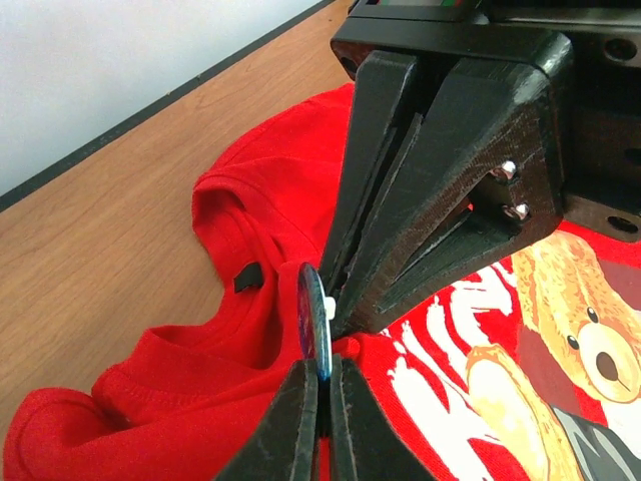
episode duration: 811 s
- how much deeper in the frame is the spot at pixel column 394, row 290 than the spot seen at column 313, row 323
- Relative to the spot seen at column 313, row 323, the spot at pixel column 394, row 290 is further back by 2.1 cm.
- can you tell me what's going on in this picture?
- a black robot gripper is reaching down to a crumpled piece of printed fabric on a wooden surface.
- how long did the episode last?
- the episode lasted 811 s.
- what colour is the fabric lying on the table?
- bright red
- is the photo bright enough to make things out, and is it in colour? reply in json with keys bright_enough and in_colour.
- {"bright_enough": true, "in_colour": true}
